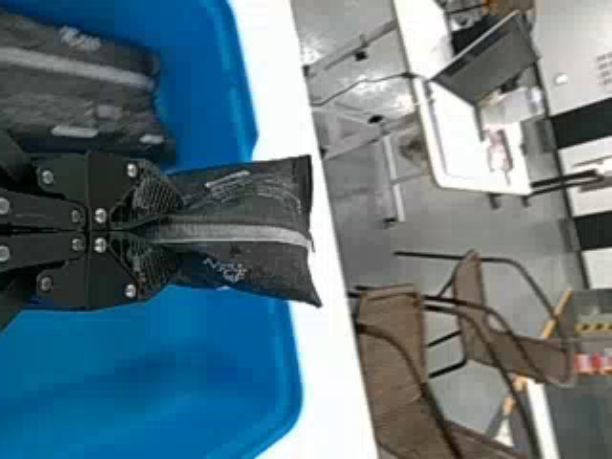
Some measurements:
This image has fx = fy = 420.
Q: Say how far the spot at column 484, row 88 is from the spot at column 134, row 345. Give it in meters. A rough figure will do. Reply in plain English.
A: The spot at column 484, row 88 and the spot at column 134, row 345 sit about 1.2 m from each other.
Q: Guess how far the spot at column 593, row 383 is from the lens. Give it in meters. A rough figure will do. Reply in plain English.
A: From where the picture was taken, the spot at column 593, row 383 is about 6.2 m away.
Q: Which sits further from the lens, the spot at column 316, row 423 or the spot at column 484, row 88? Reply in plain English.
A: Ranking the spot at column 484, row 88 and the spot at column 316, row 423 by depth, the farther comes out as the spot at column 484, row 88.
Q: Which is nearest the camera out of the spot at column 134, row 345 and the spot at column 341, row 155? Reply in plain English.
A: The spot at column 134, row 345 and the spot at column 341, row 155 differ in depth, and the closer of them is the spot at column 134, row 345.
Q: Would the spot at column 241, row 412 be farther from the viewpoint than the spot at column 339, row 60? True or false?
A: false
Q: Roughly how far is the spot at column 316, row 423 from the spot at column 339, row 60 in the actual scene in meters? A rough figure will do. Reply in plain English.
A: The estimated distance from the spot at column 339, row 60 to the spot at column 316, row 423 is 1.1 m.
